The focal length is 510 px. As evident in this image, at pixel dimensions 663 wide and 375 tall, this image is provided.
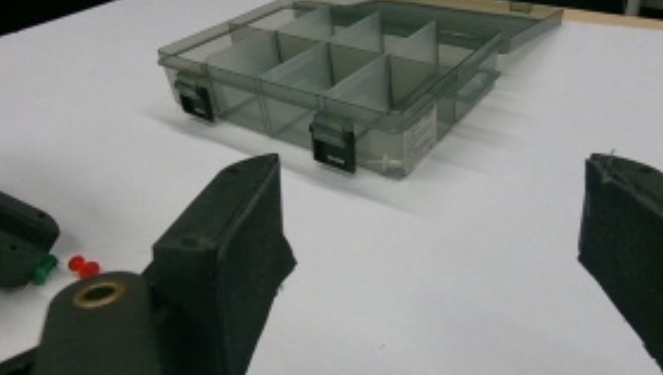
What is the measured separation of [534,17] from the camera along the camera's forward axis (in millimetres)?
418

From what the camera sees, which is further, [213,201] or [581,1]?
[581,1]

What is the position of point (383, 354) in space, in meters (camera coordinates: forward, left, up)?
(0.192, -0.020, -0.062)

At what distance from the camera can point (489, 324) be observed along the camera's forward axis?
0.638 feet

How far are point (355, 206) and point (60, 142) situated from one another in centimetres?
21.2

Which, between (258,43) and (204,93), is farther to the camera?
(258,43)

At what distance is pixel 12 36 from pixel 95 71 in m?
0.163

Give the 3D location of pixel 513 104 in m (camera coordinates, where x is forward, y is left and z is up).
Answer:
(0.323, -0.119, 0.054)

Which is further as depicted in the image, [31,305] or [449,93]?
[449,93]

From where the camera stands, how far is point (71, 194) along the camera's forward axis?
30.4 cm

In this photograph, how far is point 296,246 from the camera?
245mm

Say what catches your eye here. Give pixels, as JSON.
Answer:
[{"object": "box", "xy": [352, 76]}]

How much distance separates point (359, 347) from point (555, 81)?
0.246m

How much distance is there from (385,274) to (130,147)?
7.81 inches

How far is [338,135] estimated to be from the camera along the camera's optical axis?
0.882ft

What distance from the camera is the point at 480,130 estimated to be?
0.303 metres

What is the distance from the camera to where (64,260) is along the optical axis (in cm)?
25.9

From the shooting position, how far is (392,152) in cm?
26.4
